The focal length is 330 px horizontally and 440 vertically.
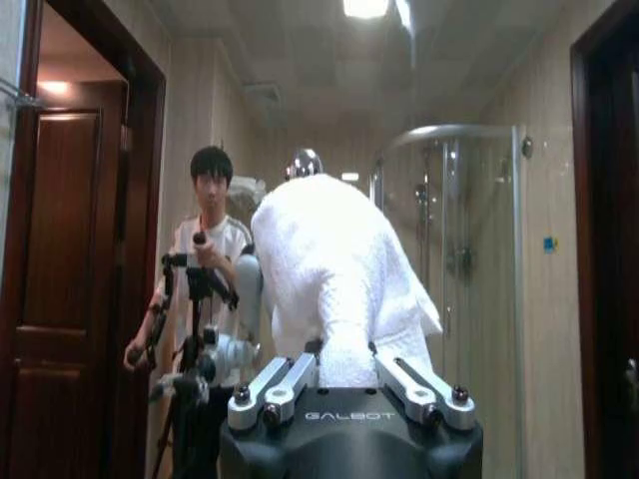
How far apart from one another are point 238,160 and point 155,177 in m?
0.67

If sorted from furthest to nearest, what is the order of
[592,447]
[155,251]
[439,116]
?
[439,116] → [155,251] → [592,447]

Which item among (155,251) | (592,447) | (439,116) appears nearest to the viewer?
(592,447)

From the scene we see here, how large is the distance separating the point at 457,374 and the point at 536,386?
76.1 centimetres

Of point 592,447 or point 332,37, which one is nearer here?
point 592,447

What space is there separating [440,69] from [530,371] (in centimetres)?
149.9

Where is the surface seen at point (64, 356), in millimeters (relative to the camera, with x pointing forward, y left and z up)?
(1703, 1370, -456)

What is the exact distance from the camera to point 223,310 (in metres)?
1.48

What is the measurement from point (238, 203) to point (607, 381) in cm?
206.3

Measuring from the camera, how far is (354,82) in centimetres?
229.1

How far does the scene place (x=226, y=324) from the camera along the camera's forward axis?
1.48 metres

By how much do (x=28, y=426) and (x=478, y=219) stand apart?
2.98 m

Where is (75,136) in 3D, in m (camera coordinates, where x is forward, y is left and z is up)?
(1.806, 1.387, 0.445)

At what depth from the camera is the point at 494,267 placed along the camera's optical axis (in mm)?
2259

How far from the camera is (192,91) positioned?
1.96 meters

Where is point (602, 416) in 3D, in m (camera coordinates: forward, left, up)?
(1.356, -1.174, -0.551)

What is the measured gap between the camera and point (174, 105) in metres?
1.96

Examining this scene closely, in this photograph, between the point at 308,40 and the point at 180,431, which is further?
the point at 308,40

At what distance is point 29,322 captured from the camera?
172.8 centimetres

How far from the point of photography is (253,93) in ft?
8.01

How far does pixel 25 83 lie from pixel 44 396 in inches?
49.70

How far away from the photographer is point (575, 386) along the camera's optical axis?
4.925 feet
